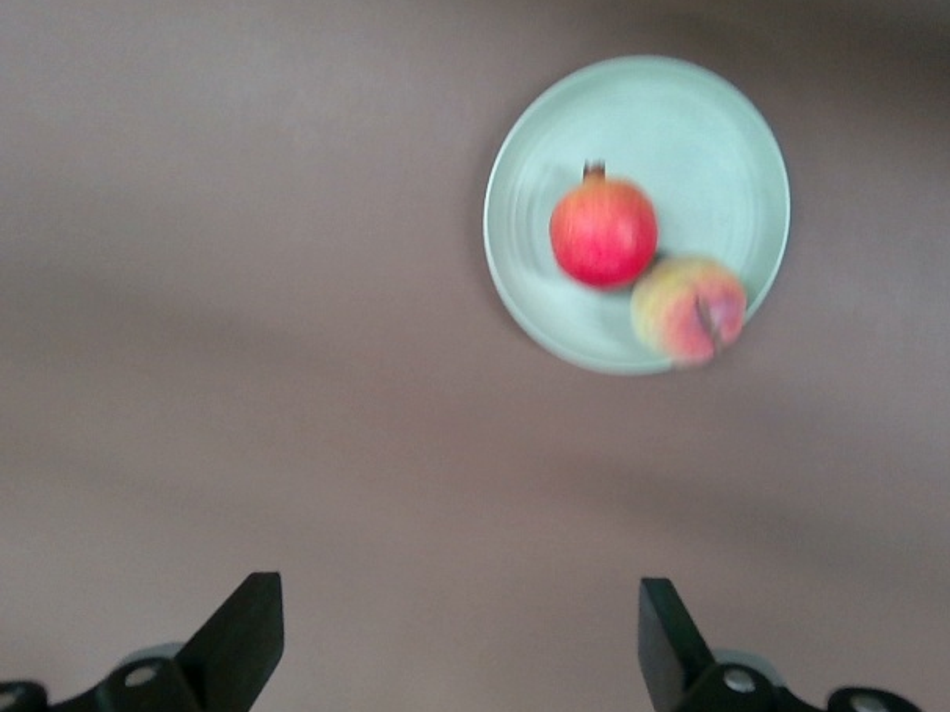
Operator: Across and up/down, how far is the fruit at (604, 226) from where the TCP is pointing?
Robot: That's 79mm to the right and 126mm up.
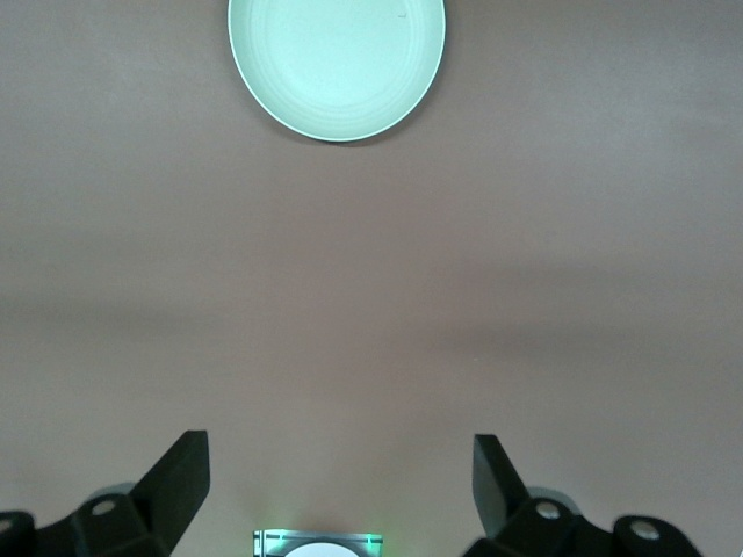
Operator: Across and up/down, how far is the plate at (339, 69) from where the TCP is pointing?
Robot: That's 24mm to the left and 253mm up.
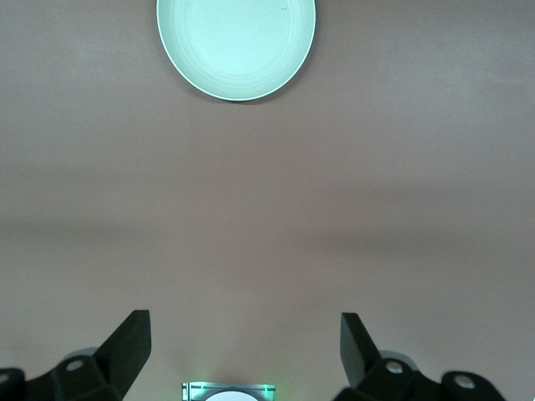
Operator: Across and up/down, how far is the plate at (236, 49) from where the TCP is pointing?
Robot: That's 35mm to the left and 251mm up.
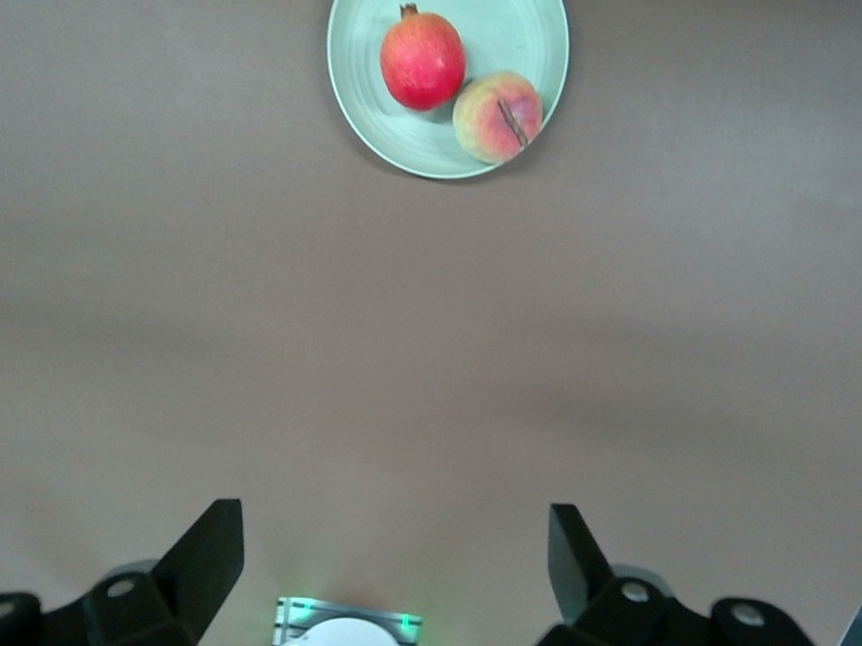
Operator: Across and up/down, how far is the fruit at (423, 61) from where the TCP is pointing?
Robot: That's 4mm to the right and 252mm up.
